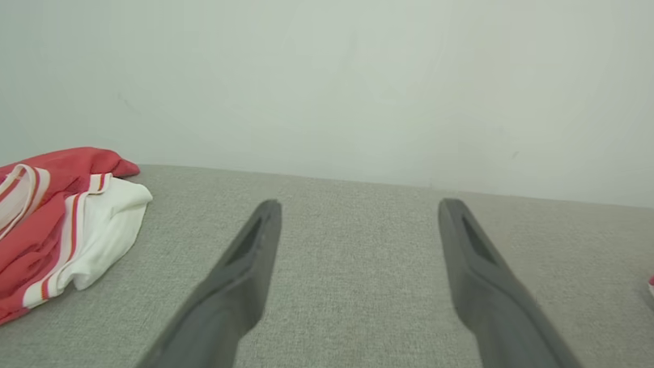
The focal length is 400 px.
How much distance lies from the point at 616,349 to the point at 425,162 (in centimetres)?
39.6

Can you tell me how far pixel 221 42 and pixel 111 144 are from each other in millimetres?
236

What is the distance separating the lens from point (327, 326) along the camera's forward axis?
0.238 metres

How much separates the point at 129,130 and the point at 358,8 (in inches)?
14.81

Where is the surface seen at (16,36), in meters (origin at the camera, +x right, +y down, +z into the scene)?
(-0.426, -0.202, 0.562)

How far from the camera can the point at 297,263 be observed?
0.291 meters

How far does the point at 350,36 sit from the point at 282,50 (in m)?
0.093

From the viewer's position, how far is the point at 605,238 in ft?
1.161

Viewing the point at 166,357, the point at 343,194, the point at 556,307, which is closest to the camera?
the point at 166,357

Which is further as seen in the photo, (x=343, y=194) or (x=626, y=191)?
(x=626, y=191)

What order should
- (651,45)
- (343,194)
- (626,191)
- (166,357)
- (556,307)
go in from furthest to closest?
1. (626,191)
2. (651,45)
3. (343,194)
4. (556,307)
5. (166,357)

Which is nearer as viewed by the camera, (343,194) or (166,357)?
(166,357)

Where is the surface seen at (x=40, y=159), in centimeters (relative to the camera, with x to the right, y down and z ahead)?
(-27.0, -2.3, 38.4)

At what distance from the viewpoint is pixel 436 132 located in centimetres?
57.7

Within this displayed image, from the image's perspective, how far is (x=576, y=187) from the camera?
59.7 cm

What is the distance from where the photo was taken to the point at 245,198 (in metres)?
0.387

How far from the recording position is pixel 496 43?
0.523 meters

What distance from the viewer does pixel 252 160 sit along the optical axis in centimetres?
61.1

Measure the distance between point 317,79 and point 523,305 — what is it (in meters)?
0.519

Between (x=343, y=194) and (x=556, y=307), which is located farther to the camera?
(x=343, y=194)

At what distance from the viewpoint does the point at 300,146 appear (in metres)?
0.598

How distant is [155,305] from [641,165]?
2.270ft

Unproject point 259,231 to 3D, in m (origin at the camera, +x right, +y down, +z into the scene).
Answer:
(-0.016, 0.012, 0.096)
